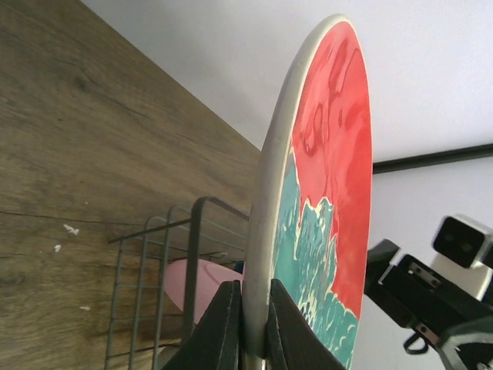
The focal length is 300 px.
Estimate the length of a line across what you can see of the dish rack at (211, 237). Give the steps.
Real span ≈ 17.5 cm
Edges: (174, 347), (180, 206)
Span in the image = √((180 − 174)² + (347 − 206)²) = 141 px
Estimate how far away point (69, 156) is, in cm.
27.4
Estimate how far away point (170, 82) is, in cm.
44.1
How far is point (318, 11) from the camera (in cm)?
34.9
